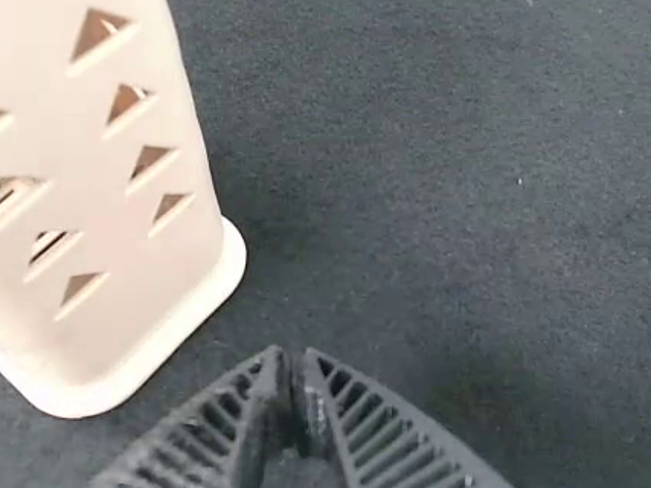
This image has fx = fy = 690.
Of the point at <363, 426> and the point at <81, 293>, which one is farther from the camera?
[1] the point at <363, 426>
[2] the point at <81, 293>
2
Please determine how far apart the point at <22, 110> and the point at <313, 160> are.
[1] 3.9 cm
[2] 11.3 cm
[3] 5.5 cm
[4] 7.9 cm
2
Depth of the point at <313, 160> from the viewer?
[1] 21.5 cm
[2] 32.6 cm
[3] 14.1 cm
1
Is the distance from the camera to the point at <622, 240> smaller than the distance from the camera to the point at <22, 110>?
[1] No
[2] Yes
1
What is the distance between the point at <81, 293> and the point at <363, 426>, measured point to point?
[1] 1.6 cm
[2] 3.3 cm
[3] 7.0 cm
3
